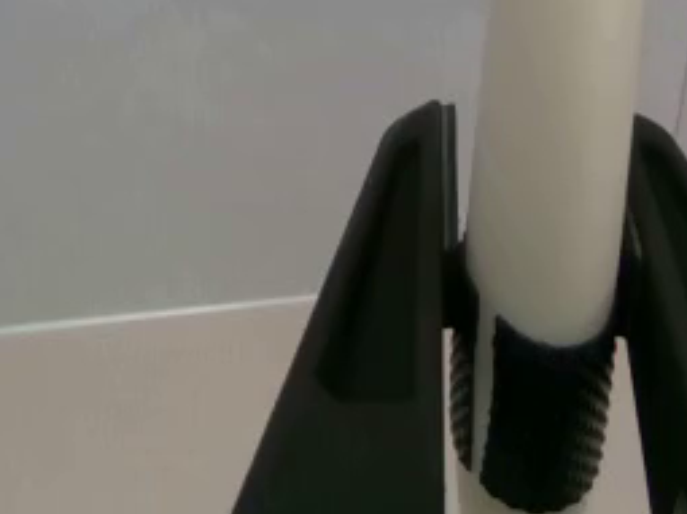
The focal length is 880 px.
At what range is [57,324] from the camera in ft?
2.030

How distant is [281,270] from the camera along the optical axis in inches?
24.54

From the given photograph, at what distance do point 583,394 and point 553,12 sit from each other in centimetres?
3.9

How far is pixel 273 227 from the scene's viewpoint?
1.980ft

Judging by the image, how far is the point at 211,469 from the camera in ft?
1.754

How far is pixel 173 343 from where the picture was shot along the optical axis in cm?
60.9

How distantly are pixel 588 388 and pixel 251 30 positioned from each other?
47.0 centimetres

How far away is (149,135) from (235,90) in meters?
0.059

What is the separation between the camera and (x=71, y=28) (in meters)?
0.516

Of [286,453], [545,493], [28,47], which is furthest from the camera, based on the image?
[28,47]

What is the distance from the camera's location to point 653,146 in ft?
0.332

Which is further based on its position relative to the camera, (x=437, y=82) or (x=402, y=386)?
(x=437, y=82)

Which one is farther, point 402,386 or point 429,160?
point 429,160

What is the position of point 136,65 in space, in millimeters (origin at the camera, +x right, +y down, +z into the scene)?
(-119, -112, 533)

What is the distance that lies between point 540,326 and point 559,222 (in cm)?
1.1

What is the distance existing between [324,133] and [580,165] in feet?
1.634

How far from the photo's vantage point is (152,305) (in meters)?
0.620

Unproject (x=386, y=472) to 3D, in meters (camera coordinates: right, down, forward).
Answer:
(0.004, 0.016, 0.069)

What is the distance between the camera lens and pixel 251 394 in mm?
574

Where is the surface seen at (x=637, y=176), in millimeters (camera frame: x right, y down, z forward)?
(33, -9, 96)

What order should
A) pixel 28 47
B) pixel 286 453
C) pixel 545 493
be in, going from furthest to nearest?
pixel 28 47 > pixel 545 493 > pixel 286 453

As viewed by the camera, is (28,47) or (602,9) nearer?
(602,9)
